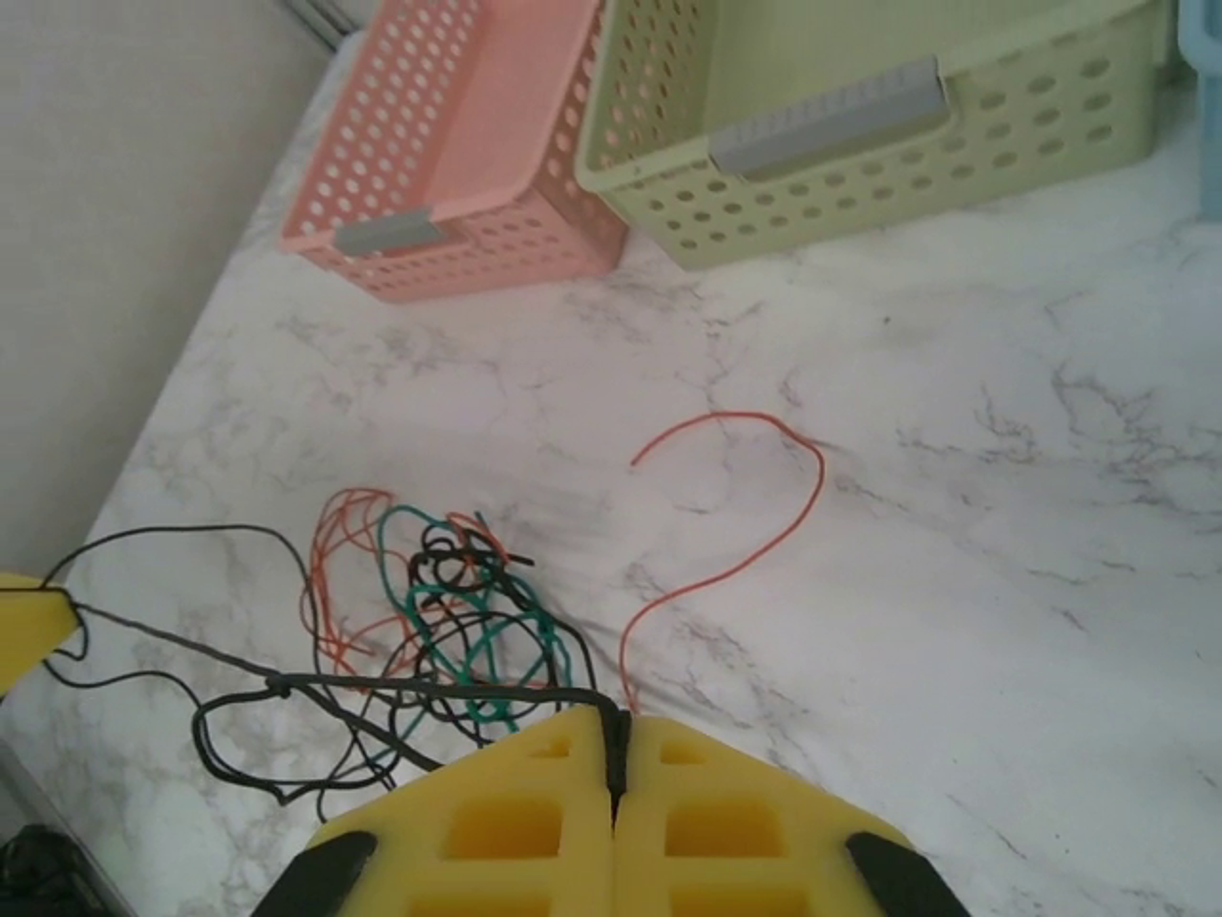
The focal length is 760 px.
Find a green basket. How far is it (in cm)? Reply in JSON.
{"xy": [753, 128], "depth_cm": 26.7}
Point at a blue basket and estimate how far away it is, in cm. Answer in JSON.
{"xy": [1194, 46], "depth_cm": 19.6}
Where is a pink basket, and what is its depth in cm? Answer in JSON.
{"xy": [401, 170], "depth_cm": 52.1}
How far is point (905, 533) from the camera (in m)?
0.270
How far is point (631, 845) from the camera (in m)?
0.063
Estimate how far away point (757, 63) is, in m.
0.403
